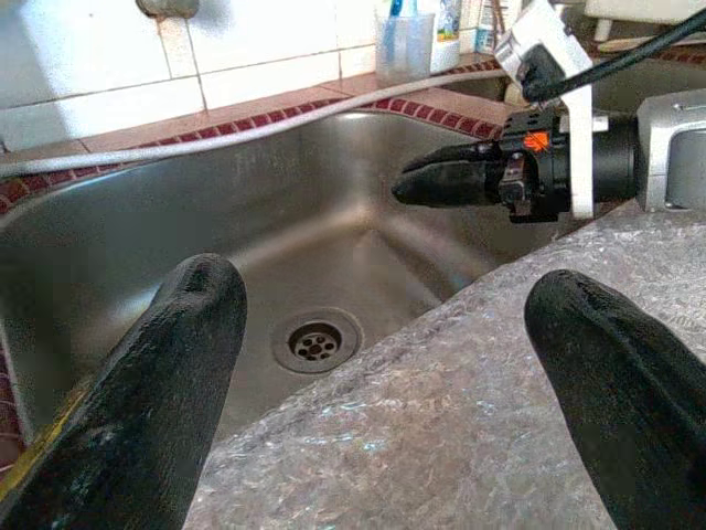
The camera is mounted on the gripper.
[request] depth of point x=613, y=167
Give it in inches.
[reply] 9.0 inches
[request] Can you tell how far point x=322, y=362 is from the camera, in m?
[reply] 0.408 meters
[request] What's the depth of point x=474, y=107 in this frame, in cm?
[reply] 48.4 centimeters
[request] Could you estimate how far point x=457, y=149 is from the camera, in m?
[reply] 0.275 meters
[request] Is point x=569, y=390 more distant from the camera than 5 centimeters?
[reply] yes
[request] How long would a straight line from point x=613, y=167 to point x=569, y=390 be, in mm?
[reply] 187 millimeters
